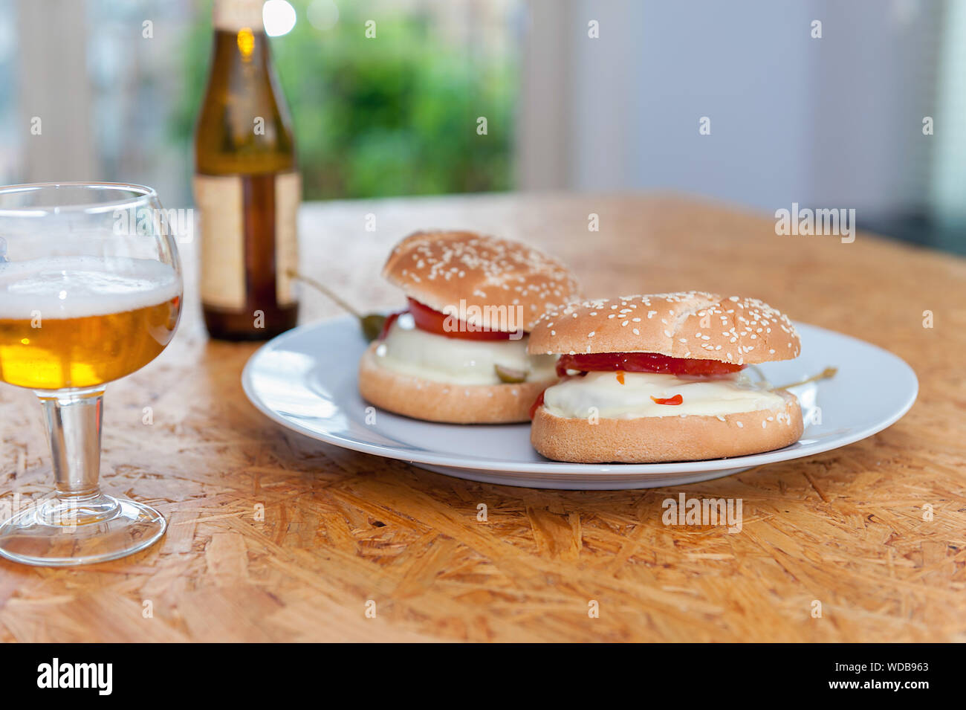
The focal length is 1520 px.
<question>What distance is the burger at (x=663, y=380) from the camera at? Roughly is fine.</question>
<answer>58 cm</answer>
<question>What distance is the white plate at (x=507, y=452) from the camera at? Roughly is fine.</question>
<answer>60 cm</answer>
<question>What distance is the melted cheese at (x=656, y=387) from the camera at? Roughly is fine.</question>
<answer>58 cm</answer>
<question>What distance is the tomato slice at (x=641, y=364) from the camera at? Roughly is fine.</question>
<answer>58 cm</answer>
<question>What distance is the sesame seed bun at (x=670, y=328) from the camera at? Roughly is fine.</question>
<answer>57 cm</answer>
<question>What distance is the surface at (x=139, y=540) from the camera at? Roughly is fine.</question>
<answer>53 cm</answer>
